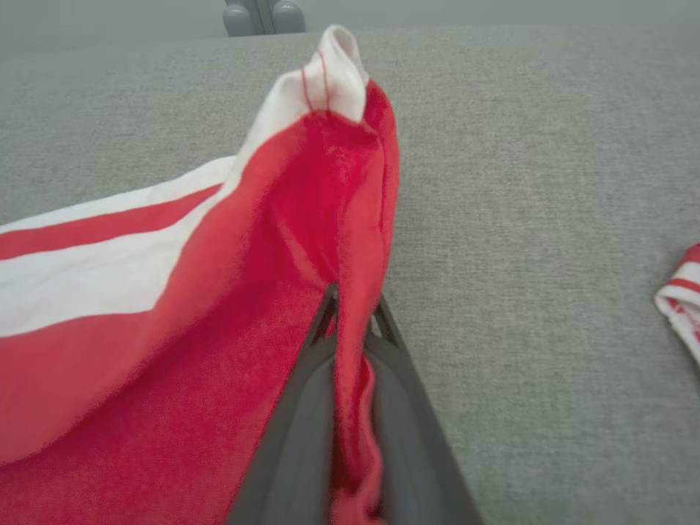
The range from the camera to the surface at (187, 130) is 0.176 m.
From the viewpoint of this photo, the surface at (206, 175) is 0.150 m away.
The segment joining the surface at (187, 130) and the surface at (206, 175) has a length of 0.044 m.
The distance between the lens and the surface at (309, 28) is 0.470 m.
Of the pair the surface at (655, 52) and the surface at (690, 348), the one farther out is the surface at (655, 52).
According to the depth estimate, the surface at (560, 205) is 0.147 m from the camera.
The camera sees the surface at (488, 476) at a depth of 0.108 m.
